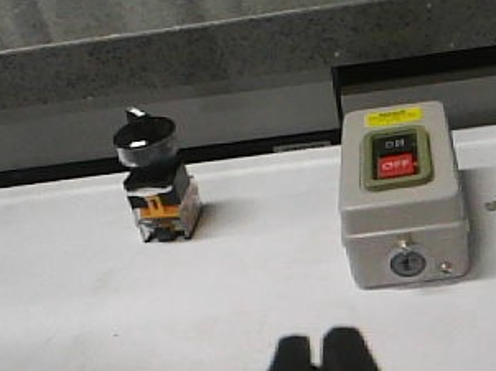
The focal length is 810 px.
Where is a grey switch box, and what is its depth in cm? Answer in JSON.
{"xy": [406, 225], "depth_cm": 37.2}
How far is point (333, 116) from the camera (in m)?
0.529
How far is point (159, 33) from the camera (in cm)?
48.9
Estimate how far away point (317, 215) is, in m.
0.463
